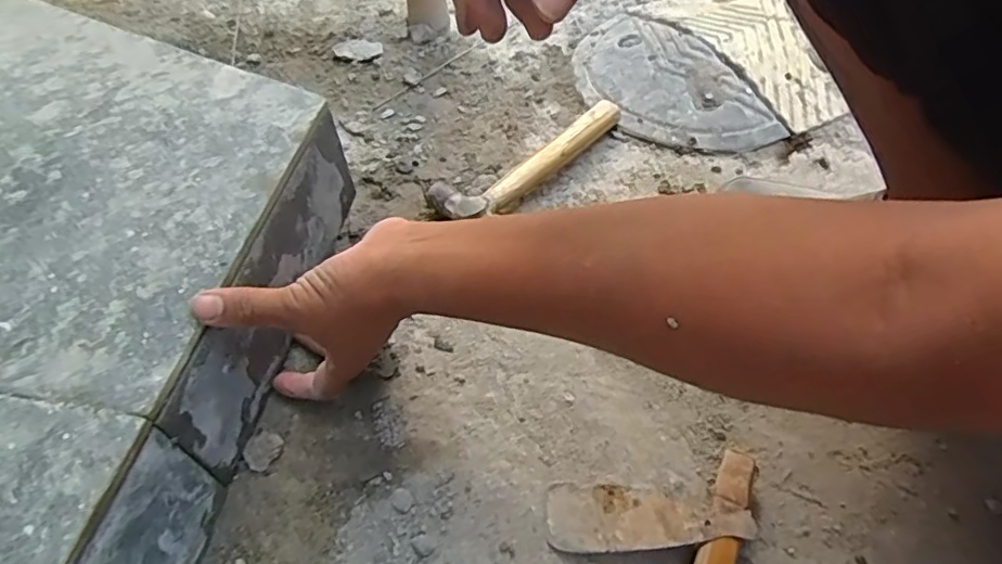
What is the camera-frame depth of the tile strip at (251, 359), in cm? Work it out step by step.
Edge pixels: (335, 129), (189, 455)
True span parallel to the image plane: about 24.3 cm
Span in the image = sqrt((335 - 189)^2 + (455 - 129)^2) = 357 px
Focal length: about 610 px
Distance = focal length * true span / span in the image = 610 * 24.3 / 357 = 41.5 cm
